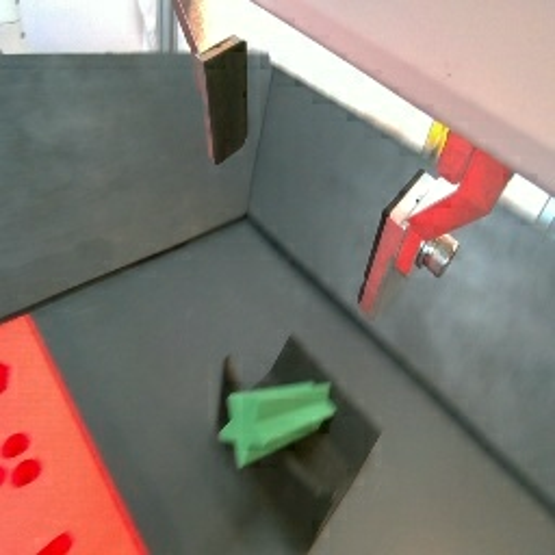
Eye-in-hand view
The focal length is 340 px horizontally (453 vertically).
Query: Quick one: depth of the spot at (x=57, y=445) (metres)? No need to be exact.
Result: It's roughly 0.24m from the lens.
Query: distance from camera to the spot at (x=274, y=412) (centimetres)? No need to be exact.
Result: Estimated at 24cm.
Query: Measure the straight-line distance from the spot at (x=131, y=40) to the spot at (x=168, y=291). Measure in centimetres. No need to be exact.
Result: Just about 77cm.
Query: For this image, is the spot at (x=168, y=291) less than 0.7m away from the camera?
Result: Yes
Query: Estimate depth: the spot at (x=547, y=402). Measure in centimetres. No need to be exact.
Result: Roughly 37cm.
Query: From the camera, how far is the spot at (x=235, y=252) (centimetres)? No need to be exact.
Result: That's 52cm.
